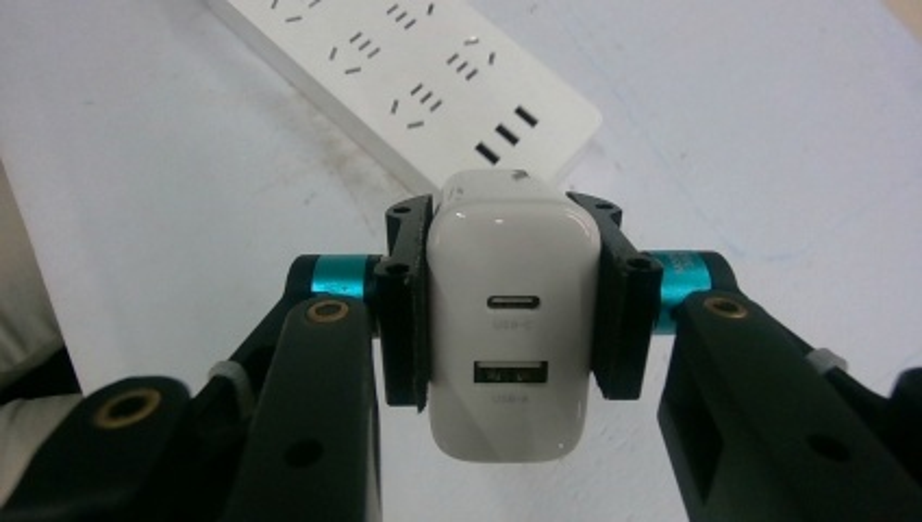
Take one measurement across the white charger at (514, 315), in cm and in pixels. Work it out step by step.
True size ≈ 3.2 cm
Endpoints: (431, 315), (592, 315)
Size in the image = 592 − 431 = 161 px
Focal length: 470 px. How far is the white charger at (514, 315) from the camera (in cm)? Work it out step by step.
Distance = focal length × true size ÷ size in the image = 470 × 3.2 ÷ 161 = 9.3 cm
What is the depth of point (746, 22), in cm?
29.3
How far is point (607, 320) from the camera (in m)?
0.089
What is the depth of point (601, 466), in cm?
21.1
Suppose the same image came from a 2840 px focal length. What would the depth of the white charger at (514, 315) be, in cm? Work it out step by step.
Distance = focal length × true size ÷ size in the image = 2840 × 3.2 ÷ 161 = 56.4 cm
